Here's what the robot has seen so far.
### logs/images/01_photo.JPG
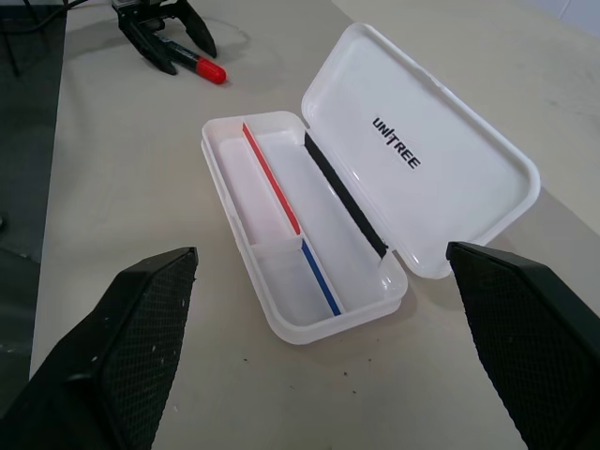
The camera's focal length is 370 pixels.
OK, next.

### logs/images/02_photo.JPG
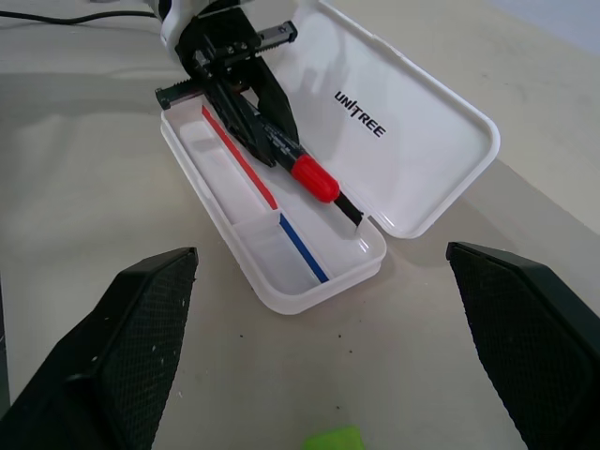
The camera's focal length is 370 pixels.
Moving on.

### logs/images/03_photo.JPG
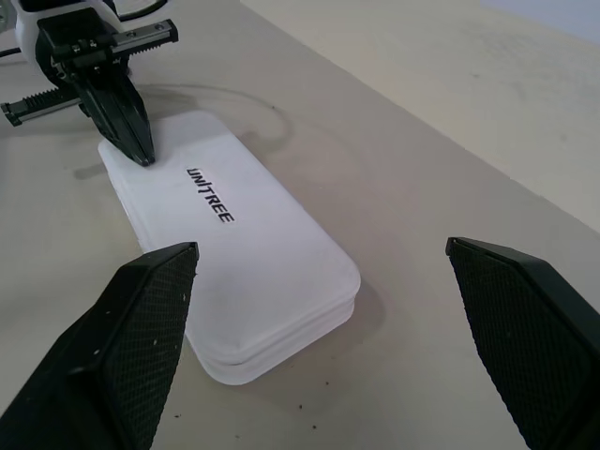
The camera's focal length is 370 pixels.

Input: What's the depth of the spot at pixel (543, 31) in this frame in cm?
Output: About 53.9 cm.
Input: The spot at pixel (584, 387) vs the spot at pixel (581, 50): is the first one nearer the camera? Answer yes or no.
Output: Yes.
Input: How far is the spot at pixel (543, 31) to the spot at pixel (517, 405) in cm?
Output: About 65.2 cm.
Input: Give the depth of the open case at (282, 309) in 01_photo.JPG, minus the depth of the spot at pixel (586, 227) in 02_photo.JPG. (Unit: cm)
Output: -7.9 cm.
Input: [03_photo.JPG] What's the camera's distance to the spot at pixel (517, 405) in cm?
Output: About 7.1 cm.
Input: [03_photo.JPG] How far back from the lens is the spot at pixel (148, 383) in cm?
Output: About 6.8 cm.
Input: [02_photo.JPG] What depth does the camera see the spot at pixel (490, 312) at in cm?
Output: About 8.2 cm.
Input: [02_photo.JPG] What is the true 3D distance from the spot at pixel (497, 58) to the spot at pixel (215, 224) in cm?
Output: About 46.8 cm.
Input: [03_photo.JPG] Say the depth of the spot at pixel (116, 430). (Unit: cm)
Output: About 6.0 cm.
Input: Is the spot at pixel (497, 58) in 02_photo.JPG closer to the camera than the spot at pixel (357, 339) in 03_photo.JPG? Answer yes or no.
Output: No.
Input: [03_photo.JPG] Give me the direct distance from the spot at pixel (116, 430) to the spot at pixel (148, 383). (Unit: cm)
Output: About 1.0 cm.
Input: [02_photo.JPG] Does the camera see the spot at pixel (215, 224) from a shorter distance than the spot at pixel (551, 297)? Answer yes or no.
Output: No.
